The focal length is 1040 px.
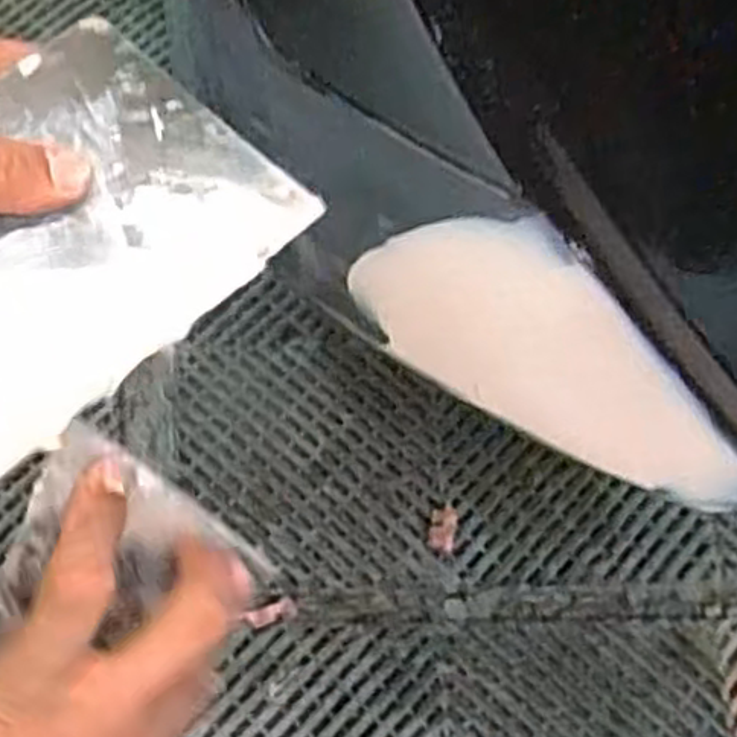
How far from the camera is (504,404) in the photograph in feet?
1.64

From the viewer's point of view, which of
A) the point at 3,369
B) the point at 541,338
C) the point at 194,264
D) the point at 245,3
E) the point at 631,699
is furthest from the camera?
the point at 631,699

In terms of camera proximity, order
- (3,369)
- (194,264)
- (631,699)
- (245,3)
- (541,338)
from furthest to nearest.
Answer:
1. (631,699)
2. (541,338)
3. (245,3)
4. (194,264)
5. (3,369)

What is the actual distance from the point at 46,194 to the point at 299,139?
0.493ft

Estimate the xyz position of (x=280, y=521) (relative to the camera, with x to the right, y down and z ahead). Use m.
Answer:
(-0.066, 0.114, 0.769)

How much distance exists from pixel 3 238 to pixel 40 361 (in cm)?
4.2

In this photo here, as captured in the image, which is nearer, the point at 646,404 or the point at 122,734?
the point at 122,734

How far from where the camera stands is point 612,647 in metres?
0.76

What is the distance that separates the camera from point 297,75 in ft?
1.42

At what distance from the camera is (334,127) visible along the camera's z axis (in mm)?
441

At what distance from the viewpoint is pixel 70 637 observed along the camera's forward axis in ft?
0.99

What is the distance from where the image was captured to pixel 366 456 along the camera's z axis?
2.617ft

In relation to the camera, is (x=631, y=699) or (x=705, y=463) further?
(x=631, y=699)

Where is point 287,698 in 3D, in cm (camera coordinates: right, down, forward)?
(-5.6, 23.0, 71.0)

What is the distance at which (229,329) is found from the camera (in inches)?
32.67

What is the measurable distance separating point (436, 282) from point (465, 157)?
60 millimetres

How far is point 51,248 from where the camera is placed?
1.056ft

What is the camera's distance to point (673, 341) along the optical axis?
1.566 feet

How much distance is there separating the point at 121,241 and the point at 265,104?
5.07 inches

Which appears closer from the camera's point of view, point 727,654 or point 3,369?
point 3,369

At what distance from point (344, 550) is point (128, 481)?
426 millimetres

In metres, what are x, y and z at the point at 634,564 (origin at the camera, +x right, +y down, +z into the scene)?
(0.195, 0.145, 0.781)

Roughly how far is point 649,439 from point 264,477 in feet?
1.16
